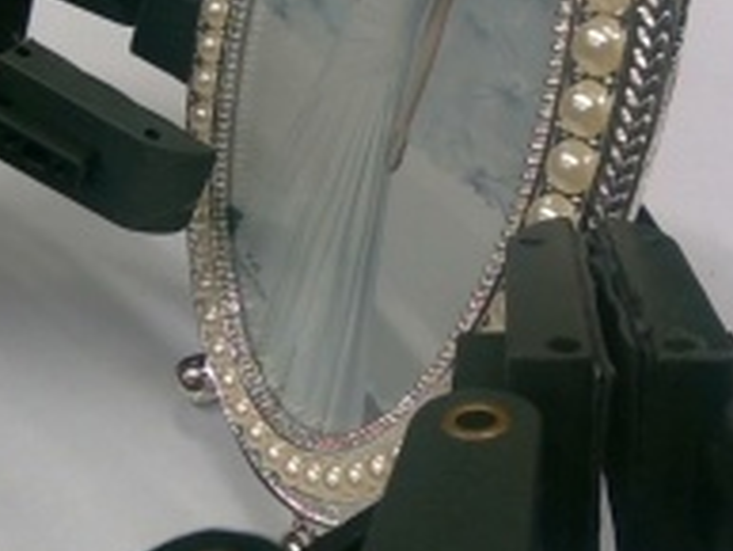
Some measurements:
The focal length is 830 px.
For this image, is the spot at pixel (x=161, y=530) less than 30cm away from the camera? Yes
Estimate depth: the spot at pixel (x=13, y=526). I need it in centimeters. 19.9cm
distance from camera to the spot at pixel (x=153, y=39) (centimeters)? 21.3cm
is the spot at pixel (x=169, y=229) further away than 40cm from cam No
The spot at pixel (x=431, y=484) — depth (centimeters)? 6.0cm
